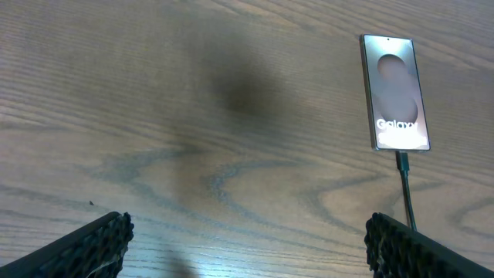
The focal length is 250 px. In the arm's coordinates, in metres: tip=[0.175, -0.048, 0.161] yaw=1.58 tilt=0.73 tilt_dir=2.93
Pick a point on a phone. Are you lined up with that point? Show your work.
Phone: at (395, 103)
Going straight down, the gripper lands at: (215, 213)
Gap right in the image ≈ 0.223 m
Gap up in the image ≈ 0.135 m
Image right, in the arm's axes = (cos(yaw), sin(yaw)) = (cos(1.58), sin(1.58)) = (-0.009, 1.000)
Image up, in the arm's axes = (-sin(yaw), cos(yaw)) = (-1.000, -0.009)
Move = gap right * image right + gap up * image up = 0.223 * (-0.009, 1.000) + 0.135 * (-1.000, -0.009) = (-0.137, 0.222) m
Target = tip + move = (0.175, -0.048) + (-0.137, 0.222) = (0.038, 0.174) m
Distance to move = sqrt((-0.137)^2 + 0.222^2) = 0.261 m
Lined up (within 0.02 m)? 0.261 >= 0.02, so no
